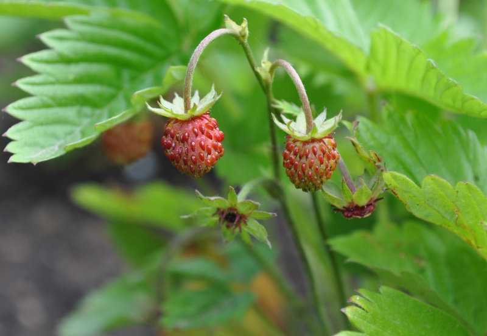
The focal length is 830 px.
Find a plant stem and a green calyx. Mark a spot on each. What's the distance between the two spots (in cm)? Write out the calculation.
Plant stem: pixel (269, 104), depth: about 15.6 cm
Green calyx: pixel (233, 217), depth: about 15.8 cm
Difference in the image plane: about 2.2 cm
Depth difference = 15.8 - 15.6 = 0.2 cm
Straight-line distance = sqrt(difference in the image plane^2 + depth difference^2) = sqrt(2.2^2 + 0.2^2) = 2.2 cm
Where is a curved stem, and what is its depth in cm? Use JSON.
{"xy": [195, 62], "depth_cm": 14.7}
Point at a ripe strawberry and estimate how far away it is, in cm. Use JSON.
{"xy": [192, 134], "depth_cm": 15.0}
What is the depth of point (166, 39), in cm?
20.5
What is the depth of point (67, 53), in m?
0.189
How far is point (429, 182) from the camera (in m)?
0.149
